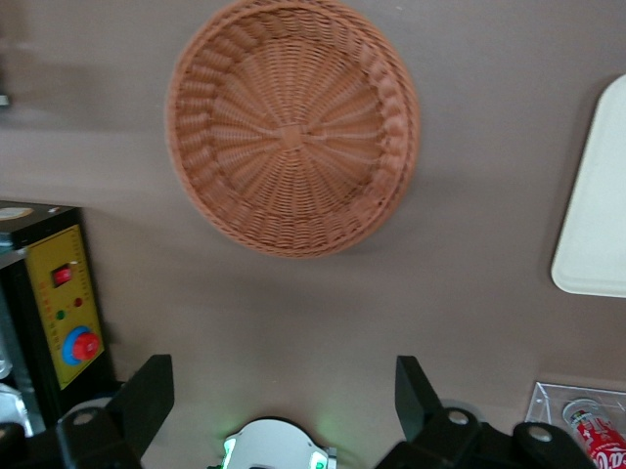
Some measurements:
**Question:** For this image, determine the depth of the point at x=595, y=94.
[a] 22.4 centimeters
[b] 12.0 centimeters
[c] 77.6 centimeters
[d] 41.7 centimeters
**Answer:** d

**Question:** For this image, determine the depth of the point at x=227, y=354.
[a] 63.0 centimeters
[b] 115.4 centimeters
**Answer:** a

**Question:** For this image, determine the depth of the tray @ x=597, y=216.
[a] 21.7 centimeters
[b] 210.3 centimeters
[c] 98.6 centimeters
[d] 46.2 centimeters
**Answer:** d

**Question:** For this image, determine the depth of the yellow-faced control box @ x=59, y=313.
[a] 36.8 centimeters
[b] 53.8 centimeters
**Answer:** b

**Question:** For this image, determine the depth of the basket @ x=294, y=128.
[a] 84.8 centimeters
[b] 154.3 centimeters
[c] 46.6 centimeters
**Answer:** c

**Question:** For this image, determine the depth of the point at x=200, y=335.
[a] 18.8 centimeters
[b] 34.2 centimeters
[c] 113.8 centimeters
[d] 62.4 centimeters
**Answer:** d

